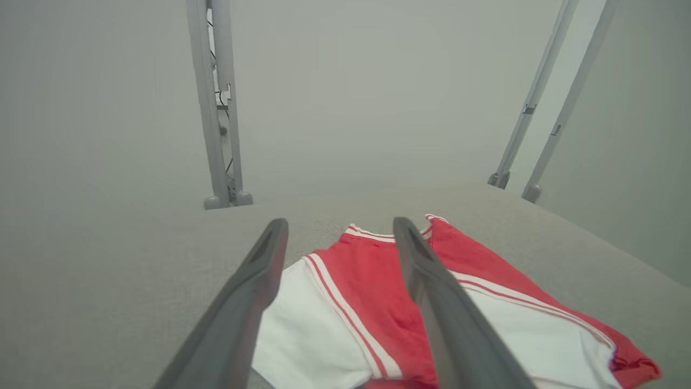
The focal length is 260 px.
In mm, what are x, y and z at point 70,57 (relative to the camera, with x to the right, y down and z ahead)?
(-462, -249, 410)

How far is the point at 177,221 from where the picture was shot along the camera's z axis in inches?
13.00

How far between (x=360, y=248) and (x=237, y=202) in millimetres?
481

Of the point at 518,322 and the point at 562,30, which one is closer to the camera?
the point at 518,322

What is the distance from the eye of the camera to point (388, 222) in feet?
1.27

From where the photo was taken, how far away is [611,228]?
727 mm

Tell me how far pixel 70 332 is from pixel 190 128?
0.46m

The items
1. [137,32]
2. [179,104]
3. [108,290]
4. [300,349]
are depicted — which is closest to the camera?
[300,349]

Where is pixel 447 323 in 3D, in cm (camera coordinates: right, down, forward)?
(2.4, 2.8, 6.2)

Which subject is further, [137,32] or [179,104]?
[179,104]

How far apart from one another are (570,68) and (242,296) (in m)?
1.11

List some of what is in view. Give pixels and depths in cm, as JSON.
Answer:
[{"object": "garment", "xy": [367, 275], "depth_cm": 26.0}]

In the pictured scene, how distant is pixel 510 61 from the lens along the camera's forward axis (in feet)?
2.62

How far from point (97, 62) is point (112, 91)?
0.05 m

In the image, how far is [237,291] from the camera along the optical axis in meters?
0.07

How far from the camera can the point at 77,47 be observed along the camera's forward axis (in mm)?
408

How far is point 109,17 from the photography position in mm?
409

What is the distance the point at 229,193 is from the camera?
661 mm
